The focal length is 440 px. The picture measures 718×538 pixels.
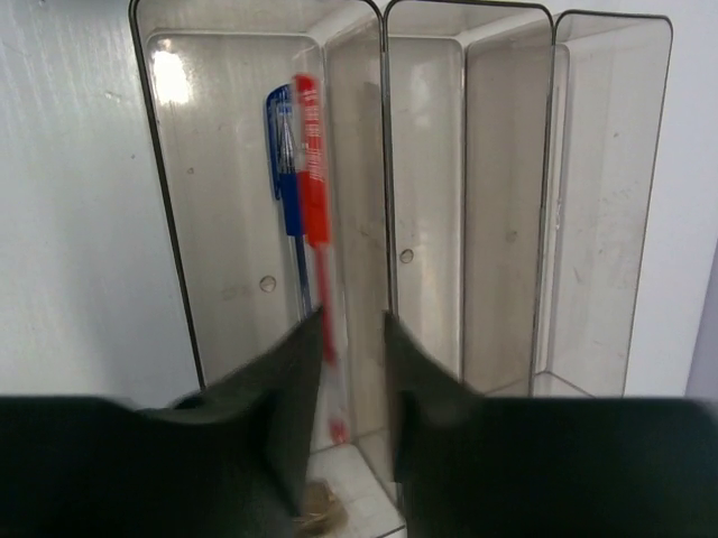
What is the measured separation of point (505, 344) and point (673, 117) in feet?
0.677

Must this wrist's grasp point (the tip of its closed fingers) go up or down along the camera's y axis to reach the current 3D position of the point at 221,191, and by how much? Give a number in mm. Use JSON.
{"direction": "up", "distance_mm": 53}

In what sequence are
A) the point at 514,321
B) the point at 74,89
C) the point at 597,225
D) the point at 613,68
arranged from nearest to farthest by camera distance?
the point at 74,89
the point at 613,68
the point at 597,225
the point at 514,321

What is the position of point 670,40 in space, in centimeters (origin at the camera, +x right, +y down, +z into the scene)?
(14.5, -10.8, 20.9)

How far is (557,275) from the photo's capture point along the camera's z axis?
11.90 inches

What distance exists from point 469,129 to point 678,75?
0.184 metres

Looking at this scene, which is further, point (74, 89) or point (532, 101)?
point (532, 101)

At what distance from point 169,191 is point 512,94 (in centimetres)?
16.5

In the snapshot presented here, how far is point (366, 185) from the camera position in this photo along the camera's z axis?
0.194 metres

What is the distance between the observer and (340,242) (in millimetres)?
227

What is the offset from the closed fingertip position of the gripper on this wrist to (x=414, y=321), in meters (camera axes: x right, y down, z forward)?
(0.033, 0.014, 0.113)

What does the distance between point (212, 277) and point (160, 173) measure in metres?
0.051

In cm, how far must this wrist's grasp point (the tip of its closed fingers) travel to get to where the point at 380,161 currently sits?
6.7

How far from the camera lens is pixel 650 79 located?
0.221 metres

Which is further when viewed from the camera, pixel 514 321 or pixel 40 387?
pixel 514 321

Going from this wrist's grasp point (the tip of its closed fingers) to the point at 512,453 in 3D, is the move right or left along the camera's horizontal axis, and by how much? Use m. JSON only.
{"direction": "right", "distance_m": 0.016}

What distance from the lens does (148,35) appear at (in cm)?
17.1

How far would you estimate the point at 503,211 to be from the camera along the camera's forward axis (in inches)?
9.92

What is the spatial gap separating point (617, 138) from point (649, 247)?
14.1 cm

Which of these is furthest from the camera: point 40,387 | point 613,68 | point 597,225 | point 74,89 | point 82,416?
point 597,225

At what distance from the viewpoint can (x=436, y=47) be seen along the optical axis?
0.222 metres

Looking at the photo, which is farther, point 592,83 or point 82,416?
point 592,83

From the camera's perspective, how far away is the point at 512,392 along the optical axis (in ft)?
0.993

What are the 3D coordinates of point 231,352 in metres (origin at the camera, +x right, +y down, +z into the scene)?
(-0.068, 0.043, 0.218)

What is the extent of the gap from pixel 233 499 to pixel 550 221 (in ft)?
0.900

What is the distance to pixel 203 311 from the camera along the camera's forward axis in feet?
0.678

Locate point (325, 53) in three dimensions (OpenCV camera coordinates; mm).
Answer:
(-19, -96, 198)
